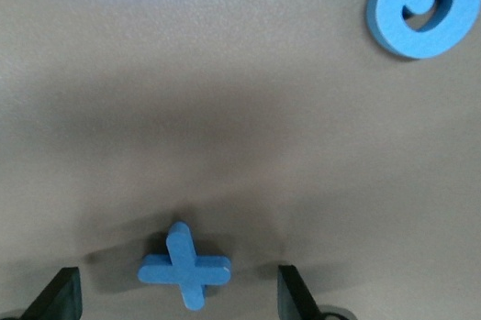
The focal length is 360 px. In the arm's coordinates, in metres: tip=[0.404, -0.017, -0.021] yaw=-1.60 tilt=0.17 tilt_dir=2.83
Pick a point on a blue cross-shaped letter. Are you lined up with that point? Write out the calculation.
Blue cross-shaped letter: pixel (187, 270)
Going straight down, the gripper lands at: (179, 273)
Error right in the picture ≈ 0.006 m
Error up in the picture ≈ 0.015 m
Picture right, in the arm's axes = (cos(yaw), sin(yaw)) = (cos(-1.60), sin(-1.60)) = (-0.029, -1.000)
Picture up, in the arm's axes = (-sin(yaw), cos(yaw)) = (1.000, -0.029)
Move = error right × picture right + error up × picture up = 0.006 × (-0.029, -1.000) + 0.015 × (1.000, -0.029) = (0.015, -0.006) m
Goal = tip + move = (0.404, -0.017) + (0.015, -0.006) = (0.419, -0.023) m
Distance to move = √(0.015² + (-0.006)²) = 0.016 m
Lined up (within 0.02 m)? 0.016 < 0.02, so yes
